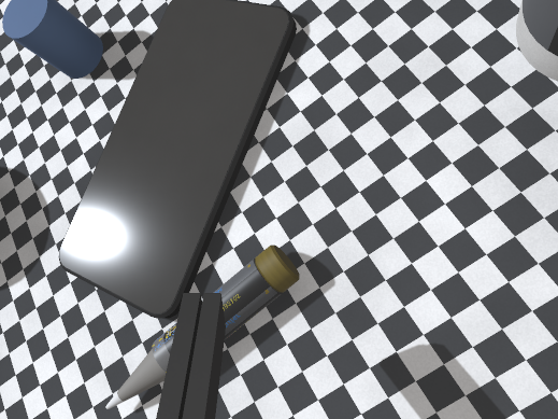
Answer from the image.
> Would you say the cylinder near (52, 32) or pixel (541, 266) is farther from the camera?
the cylinder near (52, 32)
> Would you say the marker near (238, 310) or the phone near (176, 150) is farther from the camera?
the phone
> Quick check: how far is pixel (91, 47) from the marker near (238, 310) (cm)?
around 16.8 centimeters
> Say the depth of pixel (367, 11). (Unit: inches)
around 8.1 inches
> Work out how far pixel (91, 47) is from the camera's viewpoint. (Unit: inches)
around 9.6 inches
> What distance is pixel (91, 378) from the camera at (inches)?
around 8.2 inches
